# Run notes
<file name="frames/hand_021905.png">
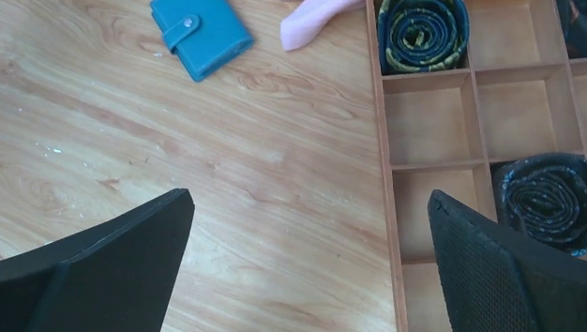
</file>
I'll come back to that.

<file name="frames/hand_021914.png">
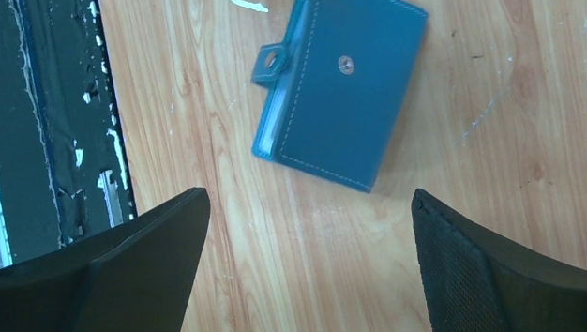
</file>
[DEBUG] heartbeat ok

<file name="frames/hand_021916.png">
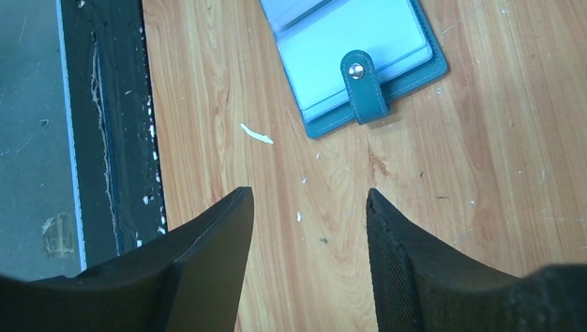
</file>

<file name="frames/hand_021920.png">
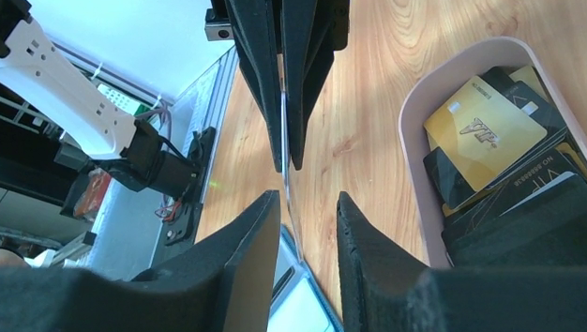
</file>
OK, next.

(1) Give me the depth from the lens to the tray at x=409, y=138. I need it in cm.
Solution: 29.1 cm
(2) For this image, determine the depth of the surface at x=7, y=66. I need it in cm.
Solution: 40.6 cm
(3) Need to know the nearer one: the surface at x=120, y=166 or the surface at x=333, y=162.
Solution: The surface at x=333, y=162
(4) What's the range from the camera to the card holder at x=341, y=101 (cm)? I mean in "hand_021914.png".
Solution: 18.6 cm
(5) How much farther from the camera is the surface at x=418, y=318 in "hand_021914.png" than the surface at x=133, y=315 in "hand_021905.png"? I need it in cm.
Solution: 13.0 cm
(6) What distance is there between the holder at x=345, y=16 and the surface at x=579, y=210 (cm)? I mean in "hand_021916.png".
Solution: 17.7 cm
